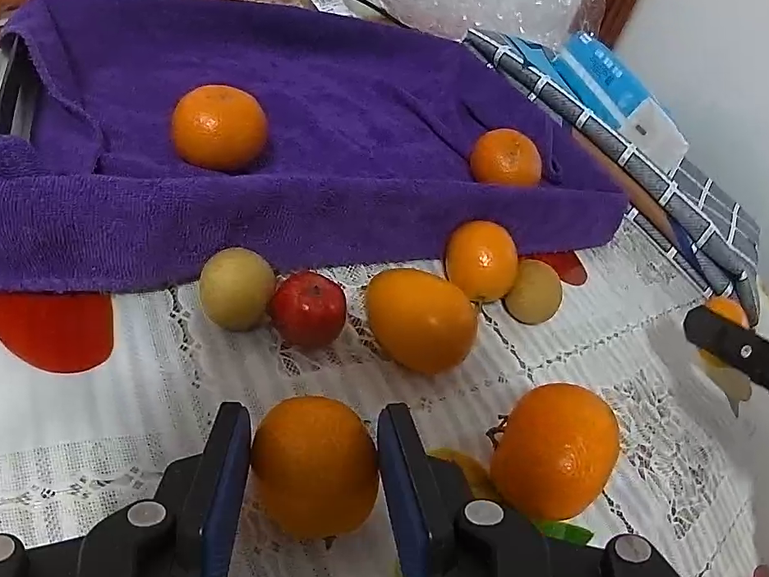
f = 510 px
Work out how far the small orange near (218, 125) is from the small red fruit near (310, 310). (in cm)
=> 8.7 cm
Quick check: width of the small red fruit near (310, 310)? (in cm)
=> 2.4 cm
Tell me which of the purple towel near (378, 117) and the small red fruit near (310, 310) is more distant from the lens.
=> the purple towel
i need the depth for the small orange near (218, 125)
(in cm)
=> 19.0 cm
